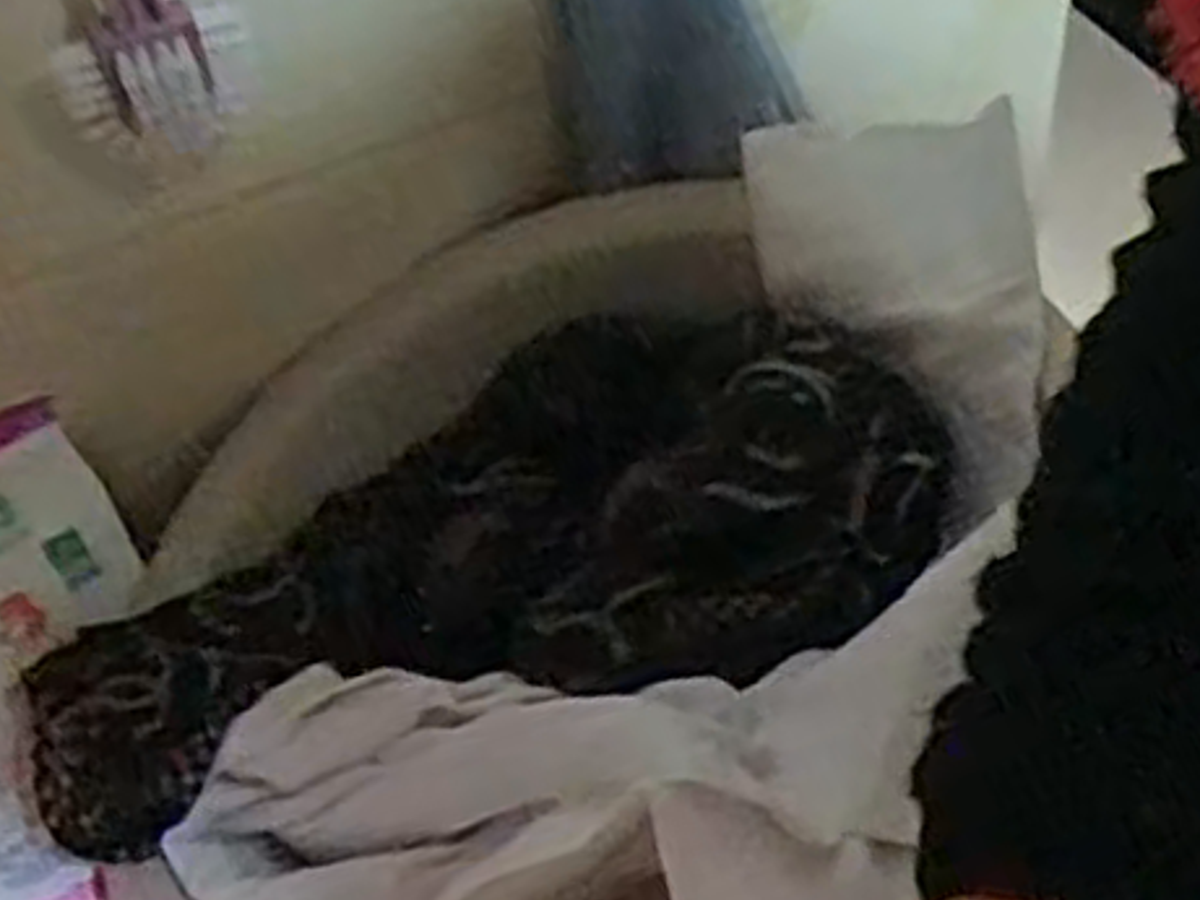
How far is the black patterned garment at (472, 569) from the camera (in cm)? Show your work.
Edges: (17, 699), (949, 427)
Actual size ≈ 33.3 cm
Apparent size = √((949 - 17)² + (699 - 427)²) = 971 px
Focal length ≈ 1750 px
Distance from the camera = focal length · actual size / apparent size = 1750 · 33.3 / 971 = 60.0 cm
